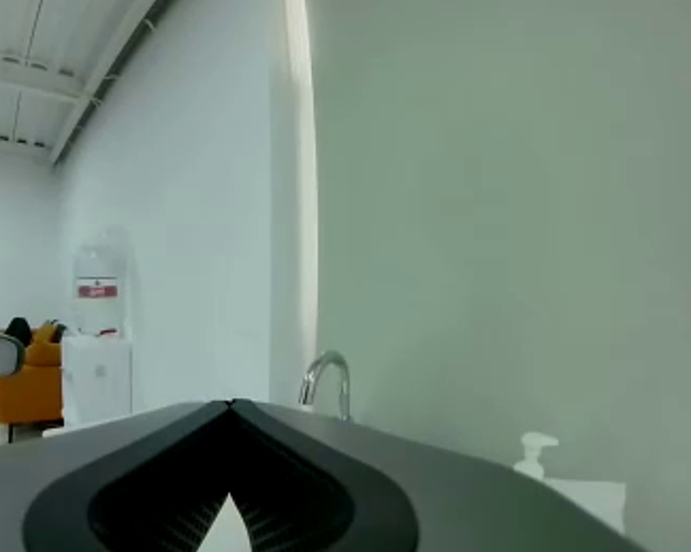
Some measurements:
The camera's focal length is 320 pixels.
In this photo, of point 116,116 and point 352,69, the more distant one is point 116,116.
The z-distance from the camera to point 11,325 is 170 centimetres.
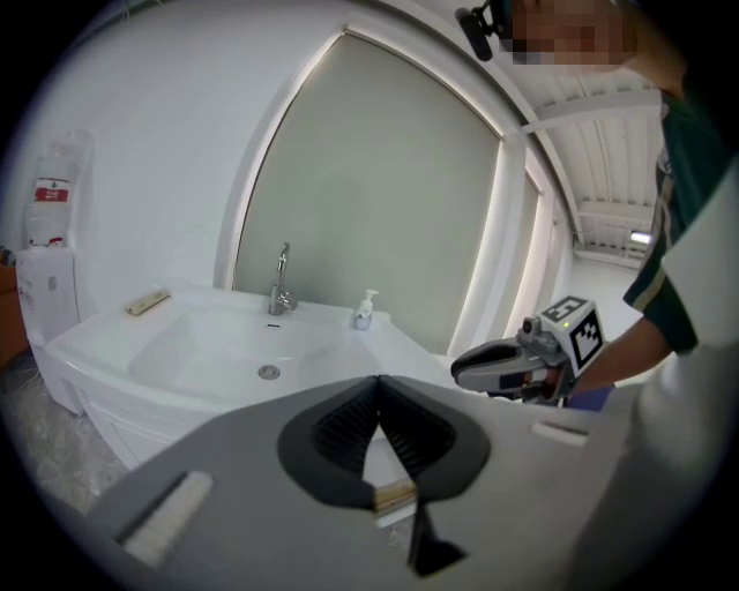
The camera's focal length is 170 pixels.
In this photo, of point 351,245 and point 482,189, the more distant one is point 482,189.
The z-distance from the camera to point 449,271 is 112 centimetres.
